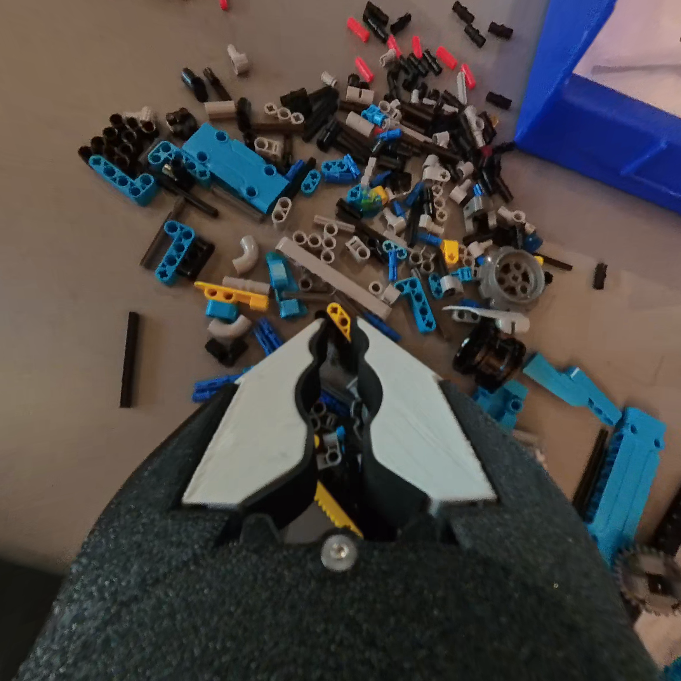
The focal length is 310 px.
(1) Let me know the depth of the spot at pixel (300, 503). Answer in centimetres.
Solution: about 7.2 cm
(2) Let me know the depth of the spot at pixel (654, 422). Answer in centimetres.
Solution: about 17.5 cm
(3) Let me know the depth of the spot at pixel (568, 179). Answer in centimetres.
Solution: about 20.9 cm
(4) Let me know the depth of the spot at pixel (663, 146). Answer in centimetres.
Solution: about 15.9 cm
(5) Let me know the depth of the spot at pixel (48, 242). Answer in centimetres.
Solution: about 16.3 cm
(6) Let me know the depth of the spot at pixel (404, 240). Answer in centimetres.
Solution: about 18.4 cm
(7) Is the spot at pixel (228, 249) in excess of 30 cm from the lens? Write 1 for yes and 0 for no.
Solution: 0
